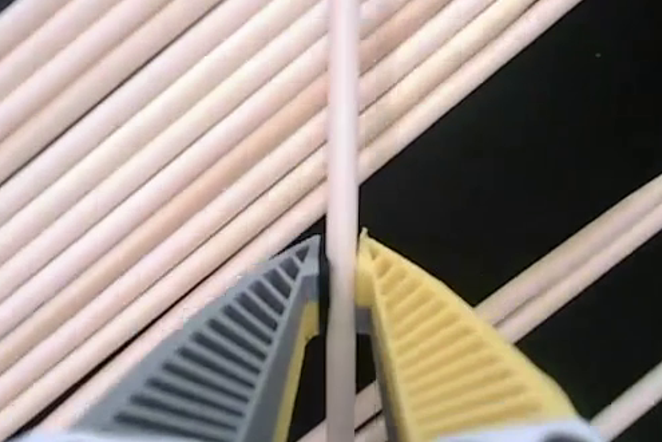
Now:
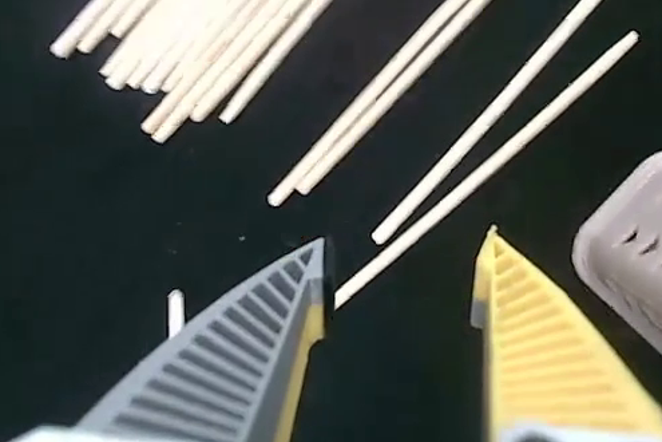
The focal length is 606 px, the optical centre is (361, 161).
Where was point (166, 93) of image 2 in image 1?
out of view
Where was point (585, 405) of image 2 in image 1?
on the gripper
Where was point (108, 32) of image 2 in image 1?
out of view
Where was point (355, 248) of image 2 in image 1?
out of view
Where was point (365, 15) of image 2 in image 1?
hidden
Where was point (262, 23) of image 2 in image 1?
[17, 373]
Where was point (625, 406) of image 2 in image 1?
on the gripper
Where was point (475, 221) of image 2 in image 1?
out of view
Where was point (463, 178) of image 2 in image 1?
out of view
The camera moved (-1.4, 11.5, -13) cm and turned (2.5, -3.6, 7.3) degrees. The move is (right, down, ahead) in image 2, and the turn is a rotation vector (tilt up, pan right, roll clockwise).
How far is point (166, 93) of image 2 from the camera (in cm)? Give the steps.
Match in image 1: out of view, so can't triangulate
Depth ≈ 25.9 cm
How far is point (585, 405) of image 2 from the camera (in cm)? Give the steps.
Match in image 1: it moves with the camera, so can't triangulate
Depth ≈ 8.5 cm
